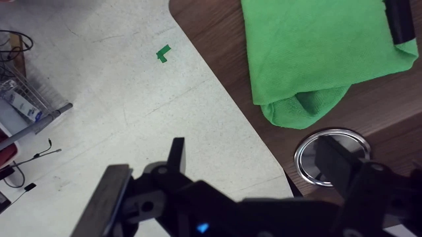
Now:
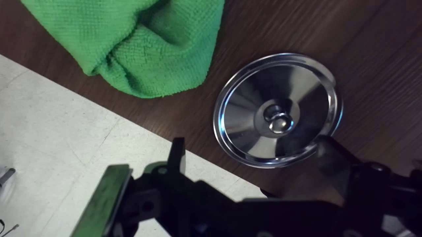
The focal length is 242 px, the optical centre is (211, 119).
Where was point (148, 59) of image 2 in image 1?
[291, 112]
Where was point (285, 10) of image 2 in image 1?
[362, 113]
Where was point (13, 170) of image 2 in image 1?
[71, 105]
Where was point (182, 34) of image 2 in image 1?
[312, 108]
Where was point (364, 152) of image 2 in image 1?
hidden
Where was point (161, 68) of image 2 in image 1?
[294, 117]
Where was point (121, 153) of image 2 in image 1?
[160, 126]
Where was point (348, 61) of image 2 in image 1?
[382, 147]
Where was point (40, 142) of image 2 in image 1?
[102, 93]
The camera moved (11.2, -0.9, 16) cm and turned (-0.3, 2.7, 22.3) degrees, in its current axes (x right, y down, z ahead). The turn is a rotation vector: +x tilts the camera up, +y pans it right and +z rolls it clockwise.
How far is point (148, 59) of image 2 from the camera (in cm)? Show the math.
Match in image 1: (291, 112)
Lens distortion: small
Corrected for the turn = (291, 112) rotated by (0.3, -2.7, -22.3) degrees = (270, 84)
Parallax in x = 270 − 148 = 122 px
Pixels from centre = 270 − 211 = 59 px
Depth = (focal length × move right − pixels from centre × move ahead) / parallax = (242 × 11.2 − 59 × 16) / 122 = (2710.4 − 944) / 122 = 1766.4 / 122 = 14.5 cm
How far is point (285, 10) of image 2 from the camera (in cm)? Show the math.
Match in image 1: (362, 113)
Lens distortion: small
Corrected for the turn = (362, 113) rotated by (0.3, -2.7, -22.3) degrees = (334, 59)
Parallax in x = 334 − 285 = 49 px
Pixels from centre = 334 − 211 = 123 px
Depth = (focal length × move right − pixels from centre × move ahead) / parallax = (242 × 11.2 − 123 × 16) / 49 = (2710.4 − 1968) / 49 = 742.4 / 49 = 15.2 cm
